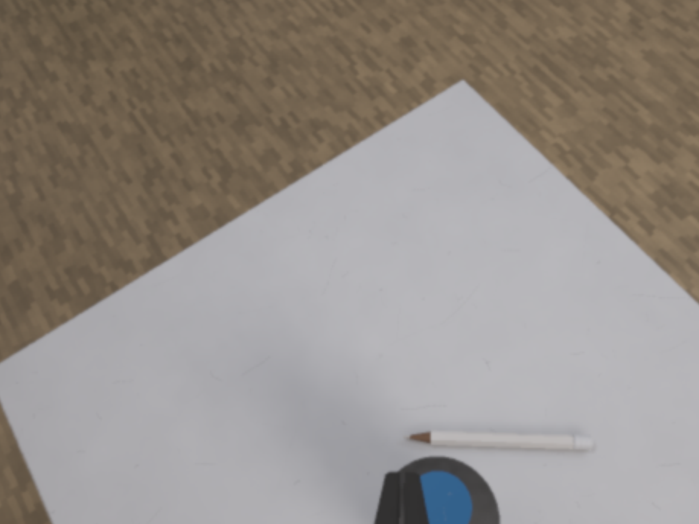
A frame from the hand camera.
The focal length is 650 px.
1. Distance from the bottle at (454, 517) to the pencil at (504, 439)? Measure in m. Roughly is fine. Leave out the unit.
0.2
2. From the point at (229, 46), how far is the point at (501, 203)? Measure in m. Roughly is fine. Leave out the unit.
1.2
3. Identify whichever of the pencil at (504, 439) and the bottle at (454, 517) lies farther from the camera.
pencil
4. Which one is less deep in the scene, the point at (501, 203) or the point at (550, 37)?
point at (501, 203)
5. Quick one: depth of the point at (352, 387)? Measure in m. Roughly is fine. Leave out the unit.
0.5
